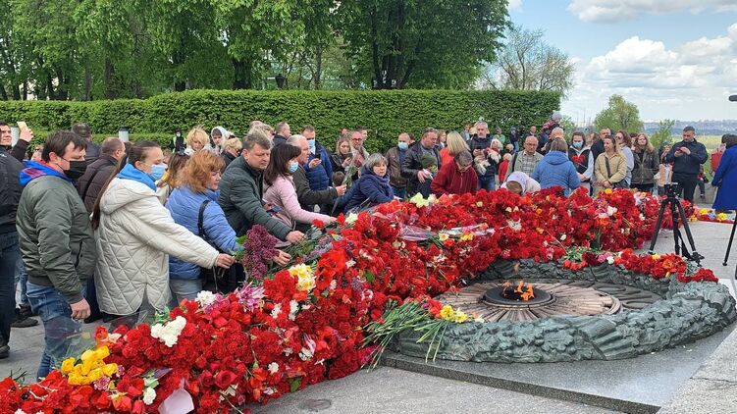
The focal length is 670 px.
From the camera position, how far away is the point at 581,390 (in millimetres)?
3875

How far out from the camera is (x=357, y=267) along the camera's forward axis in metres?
4.88

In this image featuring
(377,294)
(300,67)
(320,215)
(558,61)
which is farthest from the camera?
(558,61)

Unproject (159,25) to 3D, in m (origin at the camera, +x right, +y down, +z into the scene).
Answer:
(-6.63, -5.78, 21.23)

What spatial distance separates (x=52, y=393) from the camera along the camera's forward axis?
3.16m

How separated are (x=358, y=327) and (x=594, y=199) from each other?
178 inches

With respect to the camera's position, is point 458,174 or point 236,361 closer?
point 236,361

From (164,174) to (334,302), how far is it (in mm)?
2888

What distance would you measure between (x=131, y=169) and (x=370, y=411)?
2.30 m

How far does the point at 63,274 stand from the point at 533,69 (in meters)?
47.5

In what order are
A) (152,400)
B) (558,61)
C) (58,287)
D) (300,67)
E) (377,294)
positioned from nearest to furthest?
(152,400), (58,287), (377,294), (300,67), (558,61)

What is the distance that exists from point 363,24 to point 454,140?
17470 millimetres

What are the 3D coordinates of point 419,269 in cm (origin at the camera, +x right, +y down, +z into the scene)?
(44, 53, 573)

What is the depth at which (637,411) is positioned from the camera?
370 cm

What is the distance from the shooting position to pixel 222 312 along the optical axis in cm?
387

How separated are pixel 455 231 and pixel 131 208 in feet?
9.82

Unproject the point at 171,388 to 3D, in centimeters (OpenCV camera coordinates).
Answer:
(-100, 93, 341)

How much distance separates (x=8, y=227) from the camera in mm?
5531

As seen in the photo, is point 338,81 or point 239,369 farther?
point 338,81

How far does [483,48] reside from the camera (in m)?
25.7

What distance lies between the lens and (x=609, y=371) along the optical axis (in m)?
4.15

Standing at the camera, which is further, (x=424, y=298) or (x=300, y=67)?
(x=300, y=67)

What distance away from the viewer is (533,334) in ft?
14.5
